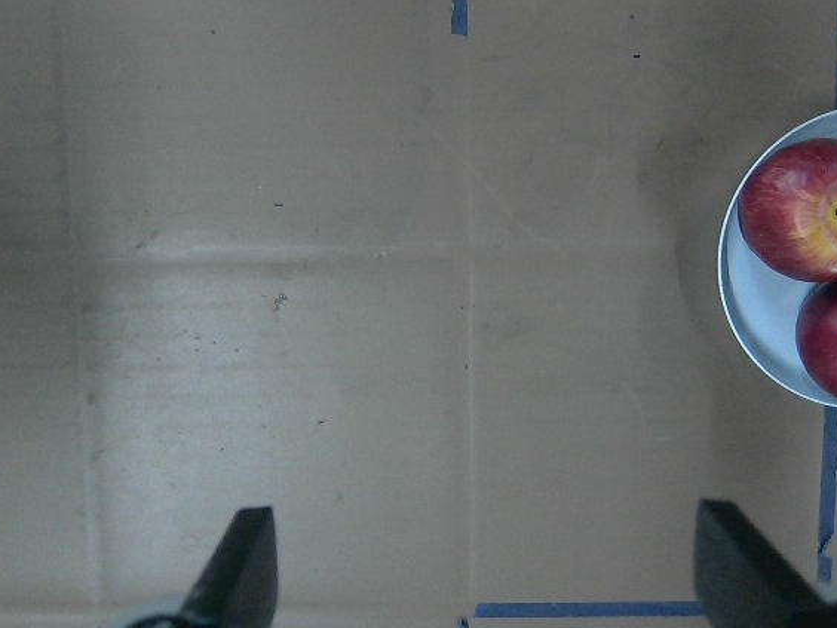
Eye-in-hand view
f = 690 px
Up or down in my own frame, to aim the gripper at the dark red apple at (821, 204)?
up
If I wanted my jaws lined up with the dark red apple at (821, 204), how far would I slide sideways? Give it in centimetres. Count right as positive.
19.1
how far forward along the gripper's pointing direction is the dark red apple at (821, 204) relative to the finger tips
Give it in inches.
8.3
